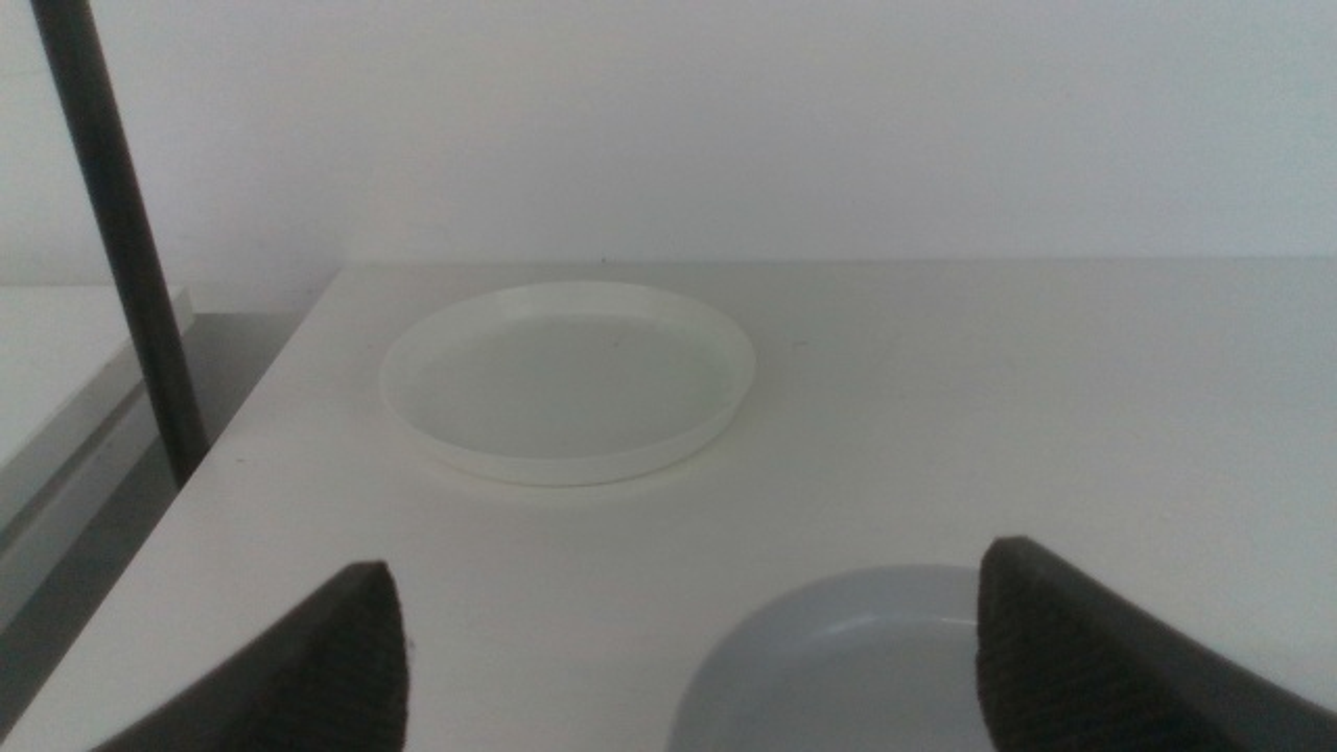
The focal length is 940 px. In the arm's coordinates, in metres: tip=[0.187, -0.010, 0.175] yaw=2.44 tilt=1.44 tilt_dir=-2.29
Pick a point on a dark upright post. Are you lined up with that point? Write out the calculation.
Dark upright post: at (124, 230)
Spot straight below the gripper: below the picture
Offset right in the picture: about -0.232 m
Offset up in the picture: about 0.303 m
Picture right, in the arm's axes = (cos(yaw), sin(yaw)) = (cos(2.44), sin(2.44)) = (-0.764, 0.645)
Picture up, in the arm's axes = (-sin(yaw), cos(yaw)) = (-0.645, -0.764)
Move = offset right * picture right + offset up * picture up = -0.232 * (-0.764, 0.645) + 0.303 * (-0.645, -0.764) = (-0.018, -0.381) m
Goal = tip + move = (0.187, -0.010) + (-0.018, -0.381) = (0.169, -0.391) m
Length of the move = sqrt((-0.018)^2 + (-0.381)^2) = 0.381 m
Lined up (within 0.02 m)? 0.381 >= 0.02, so no
